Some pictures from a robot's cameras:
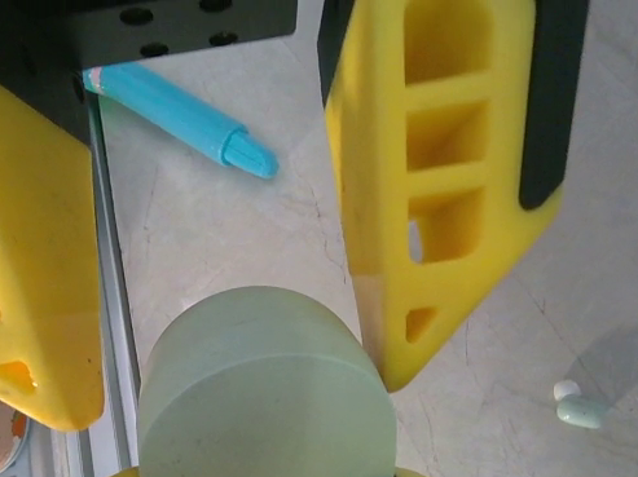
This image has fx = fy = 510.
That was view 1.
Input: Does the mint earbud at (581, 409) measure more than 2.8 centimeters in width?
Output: no
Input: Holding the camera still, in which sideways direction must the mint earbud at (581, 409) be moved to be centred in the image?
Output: left
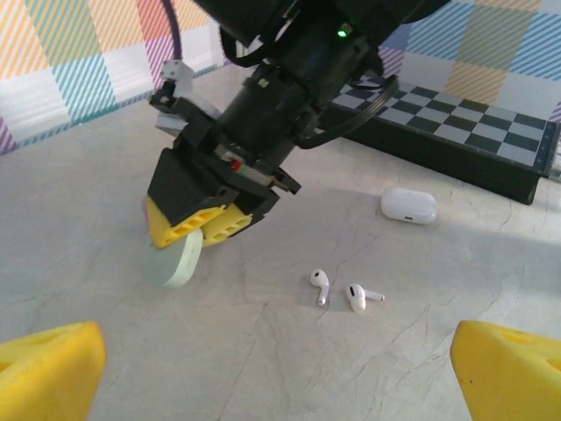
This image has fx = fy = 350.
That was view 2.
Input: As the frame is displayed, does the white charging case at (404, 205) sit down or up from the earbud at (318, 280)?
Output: up
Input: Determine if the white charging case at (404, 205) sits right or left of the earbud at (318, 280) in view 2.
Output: right
